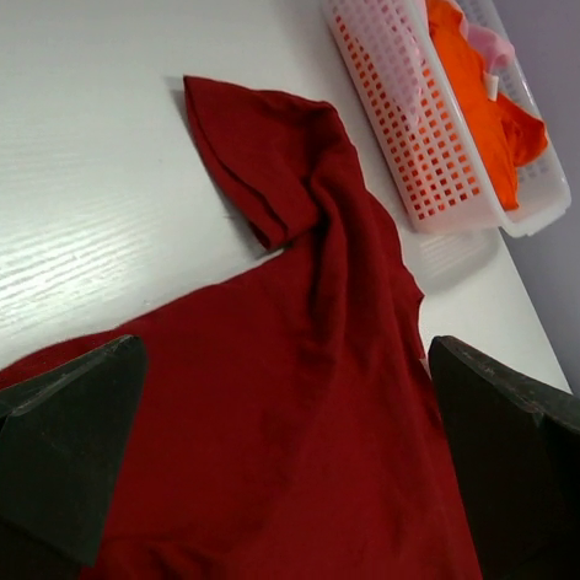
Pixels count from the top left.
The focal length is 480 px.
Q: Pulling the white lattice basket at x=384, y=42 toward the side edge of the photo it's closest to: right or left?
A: Right.
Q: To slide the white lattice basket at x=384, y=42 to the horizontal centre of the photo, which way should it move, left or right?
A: Left.
